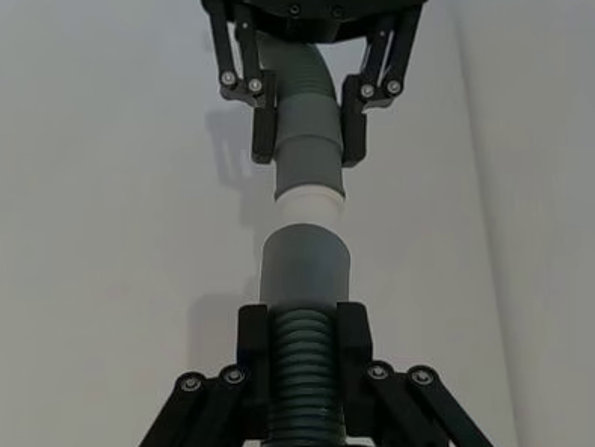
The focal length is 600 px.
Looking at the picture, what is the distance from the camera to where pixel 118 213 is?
319mm

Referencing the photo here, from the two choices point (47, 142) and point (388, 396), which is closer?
point (388, 396)

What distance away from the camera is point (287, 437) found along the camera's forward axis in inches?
5.80

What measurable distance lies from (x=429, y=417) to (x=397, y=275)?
249mm

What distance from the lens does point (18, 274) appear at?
0.28 m

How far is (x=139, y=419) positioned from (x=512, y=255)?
11.31 inches

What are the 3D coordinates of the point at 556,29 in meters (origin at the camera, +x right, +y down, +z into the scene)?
(0.187, -0.140, 0.436)

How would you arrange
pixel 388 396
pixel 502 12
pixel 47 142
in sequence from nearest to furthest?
pixel 388 396
pixel 47 142
pixel 502 12

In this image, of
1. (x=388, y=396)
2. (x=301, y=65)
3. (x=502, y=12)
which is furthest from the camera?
(x=502, y=12)

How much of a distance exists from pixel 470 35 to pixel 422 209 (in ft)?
0.60

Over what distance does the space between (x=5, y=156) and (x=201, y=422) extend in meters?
0.23

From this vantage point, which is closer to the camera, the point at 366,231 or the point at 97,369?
the point at 97,369

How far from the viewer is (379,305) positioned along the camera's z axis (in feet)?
1.22

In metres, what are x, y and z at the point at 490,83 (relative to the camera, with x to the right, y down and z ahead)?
(0.154, -0.111, 0.482)

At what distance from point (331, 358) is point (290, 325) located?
0.01 meters

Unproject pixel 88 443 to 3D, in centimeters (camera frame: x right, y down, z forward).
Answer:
(-9.6, 10.1, 26.5)

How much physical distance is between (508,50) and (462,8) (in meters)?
0.07

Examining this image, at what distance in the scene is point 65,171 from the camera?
0.32 meters

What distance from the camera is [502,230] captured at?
444mm

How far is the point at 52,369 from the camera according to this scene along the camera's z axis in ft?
0.89

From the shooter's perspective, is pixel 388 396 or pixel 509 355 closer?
pixel 388 396

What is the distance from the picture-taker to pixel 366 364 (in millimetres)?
155

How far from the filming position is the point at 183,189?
0.34 m
